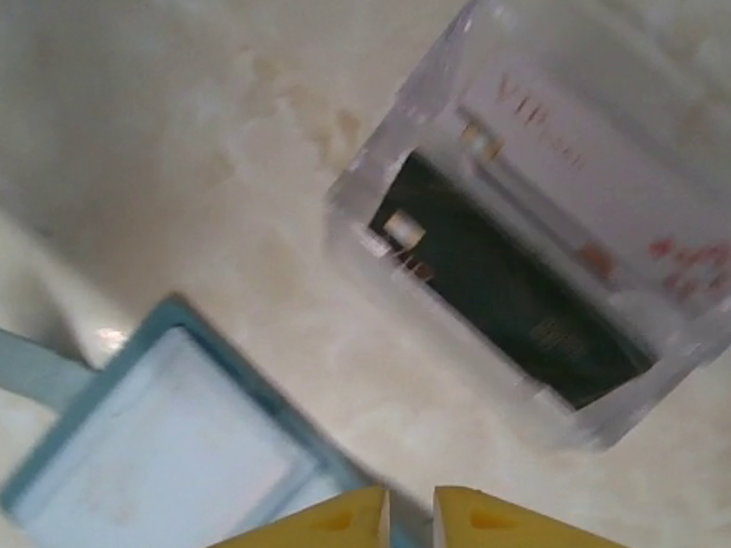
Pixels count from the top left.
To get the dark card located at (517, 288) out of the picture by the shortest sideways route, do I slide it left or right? Right.
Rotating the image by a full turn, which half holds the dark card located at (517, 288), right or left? Right.
